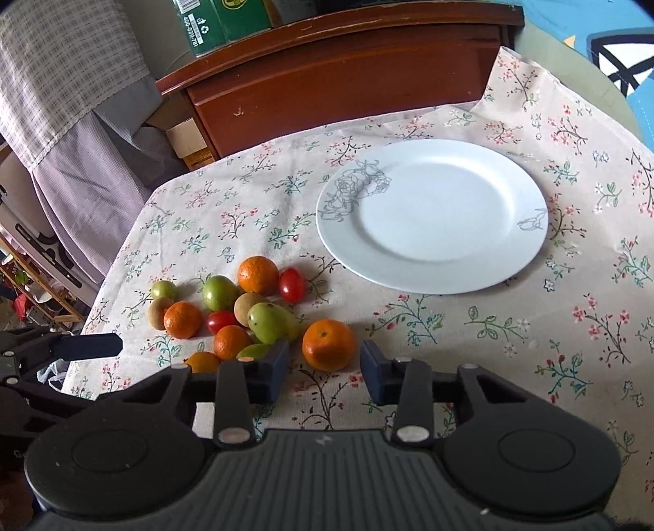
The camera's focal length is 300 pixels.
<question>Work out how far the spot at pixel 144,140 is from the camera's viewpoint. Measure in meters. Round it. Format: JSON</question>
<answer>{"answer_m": 0.49}</answer>
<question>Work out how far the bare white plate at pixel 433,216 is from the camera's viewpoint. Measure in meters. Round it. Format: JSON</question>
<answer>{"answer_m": 0.24}</answer>
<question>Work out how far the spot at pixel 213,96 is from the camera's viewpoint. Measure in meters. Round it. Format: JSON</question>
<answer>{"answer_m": 0.35}</answer>
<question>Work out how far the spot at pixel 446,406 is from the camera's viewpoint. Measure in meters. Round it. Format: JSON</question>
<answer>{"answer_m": 0.14}</answer>
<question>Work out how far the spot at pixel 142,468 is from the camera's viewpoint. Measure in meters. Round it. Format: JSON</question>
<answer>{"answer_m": 0.04}</answer>
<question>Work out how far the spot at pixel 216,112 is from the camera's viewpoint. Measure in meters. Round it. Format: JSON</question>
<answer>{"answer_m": 0.37}</answer>
